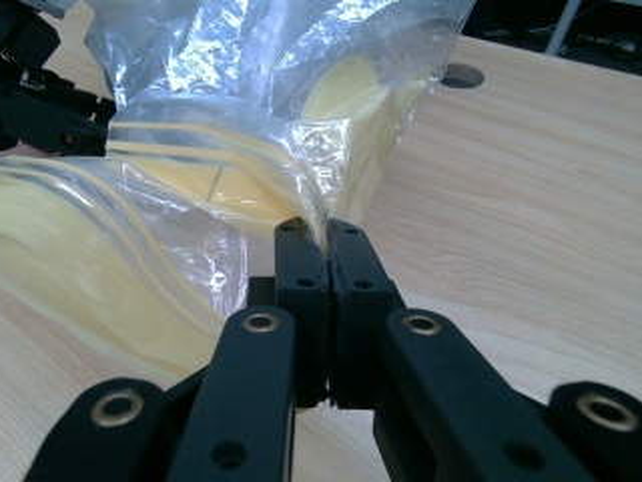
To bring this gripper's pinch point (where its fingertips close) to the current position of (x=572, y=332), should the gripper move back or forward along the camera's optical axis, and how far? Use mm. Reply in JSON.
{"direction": "forward", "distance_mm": 150}

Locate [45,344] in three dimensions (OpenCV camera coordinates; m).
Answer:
(-0.165, 0.062, 0.245)

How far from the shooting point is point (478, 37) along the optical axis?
1709 millimetres

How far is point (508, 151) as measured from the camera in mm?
369

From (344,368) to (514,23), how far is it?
204.3 centimetres

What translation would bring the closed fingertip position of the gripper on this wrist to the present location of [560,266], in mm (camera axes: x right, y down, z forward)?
(154, 10, 181)

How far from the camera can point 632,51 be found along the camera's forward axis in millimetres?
1734

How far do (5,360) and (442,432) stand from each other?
27.4cm

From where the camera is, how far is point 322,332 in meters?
0.08

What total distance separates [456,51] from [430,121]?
135 millimetres

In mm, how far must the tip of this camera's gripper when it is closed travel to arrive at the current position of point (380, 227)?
204

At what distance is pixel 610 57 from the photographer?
1.72 metres

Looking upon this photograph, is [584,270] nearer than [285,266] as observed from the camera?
No

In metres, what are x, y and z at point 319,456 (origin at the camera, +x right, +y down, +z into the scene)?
(-0.001, 0.105, 0.213)

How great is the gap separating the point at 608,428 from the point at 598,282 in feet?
0.87

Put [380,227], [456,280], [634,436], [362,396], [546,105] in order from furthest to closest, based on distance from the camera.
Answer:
1. [546,105]
2. [380,227]
3. [456,280]
4. [362,396]
5. [634,436]

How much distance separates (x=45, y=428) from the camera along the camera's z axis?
215 mm

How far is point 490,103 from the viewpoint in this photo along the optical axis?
41.4 centimetres

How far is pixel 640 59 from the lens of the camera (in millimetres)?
1704

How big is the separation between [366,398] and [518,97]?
412 mm

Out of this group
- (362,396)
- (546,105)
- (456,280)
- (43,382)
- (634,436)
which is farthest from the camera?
(546,105)

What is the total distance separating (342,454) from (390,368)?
6.49 inches

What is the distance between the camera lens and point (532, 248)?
30.3cm

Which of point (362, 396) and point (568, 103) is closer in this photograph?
point (362, 396)

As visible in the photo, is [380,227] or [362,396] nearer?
[362,396]

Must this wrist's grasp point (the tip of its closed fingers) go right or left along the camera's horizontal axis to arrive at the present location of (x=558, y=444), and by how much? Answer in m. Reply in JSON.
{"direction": "right", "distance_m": 0.029}

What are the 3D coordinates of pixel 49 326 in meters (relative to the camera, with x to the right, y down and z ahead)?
(-0.168, 0.053, 0.253)
